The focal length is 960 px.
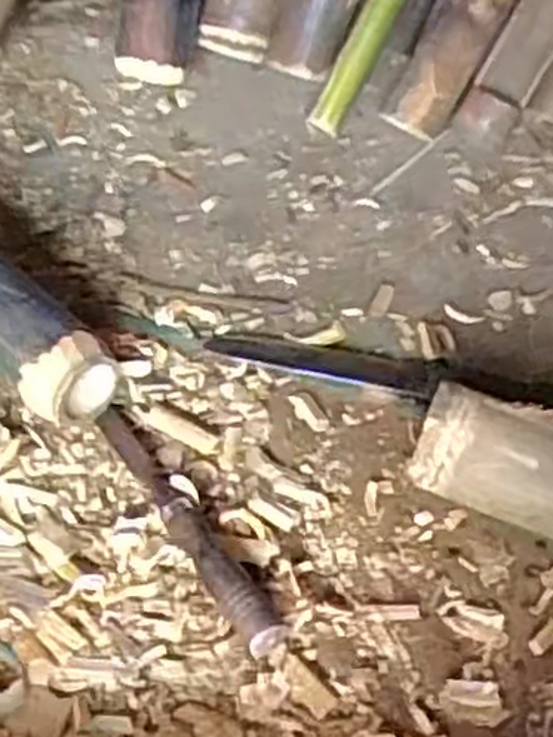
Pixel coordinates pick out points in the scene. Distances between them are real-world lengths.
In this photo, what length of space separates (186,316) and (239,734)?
31.4 cm

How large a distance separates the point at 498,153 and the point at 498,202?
0.053m

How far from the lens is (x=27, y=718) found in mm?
494

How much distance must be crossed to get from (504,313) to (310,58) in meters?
0.301

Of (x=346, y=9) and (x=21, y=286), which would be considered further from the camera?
(x=346, y=9)

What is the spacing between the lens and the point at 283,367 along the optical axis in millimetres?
678

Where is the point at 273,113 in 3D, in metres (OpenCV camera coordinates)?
(-0.005, -0.221, 0.869)

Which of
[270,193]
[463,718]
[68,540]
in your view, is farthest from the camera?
[270,193]

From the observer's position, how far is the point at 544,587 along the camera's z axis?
57.6 centimetres

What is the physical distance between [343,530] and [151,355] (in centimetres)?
18.7

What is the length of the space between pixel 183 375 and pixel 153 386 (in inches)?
0.89

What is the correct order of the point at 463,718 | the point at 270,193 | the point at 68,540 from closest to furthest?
the point at 463,718 → the point at 68,540 → the point at 270,193

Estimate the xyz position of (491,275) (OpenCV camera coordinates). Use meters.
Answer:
(0.160, -0.068, 0.754)

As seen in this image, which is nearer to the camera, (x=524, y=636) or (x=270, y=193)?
(x=524, y=636)

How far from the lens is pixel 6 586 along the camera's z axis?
0.545 metres

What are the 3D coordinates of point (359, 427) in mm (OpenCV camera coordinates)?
(54, 41, 648)

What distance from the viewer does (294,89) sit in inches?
34.57

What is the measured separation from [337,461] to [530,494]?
0.413 ft

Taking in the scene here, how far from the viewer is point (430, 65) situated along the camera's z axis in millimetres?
791

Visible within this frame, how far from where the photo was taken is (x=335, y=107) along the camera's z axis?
0.835 meters

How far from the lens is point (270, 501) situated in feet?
1.957

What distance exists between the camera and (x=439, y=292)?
738mm
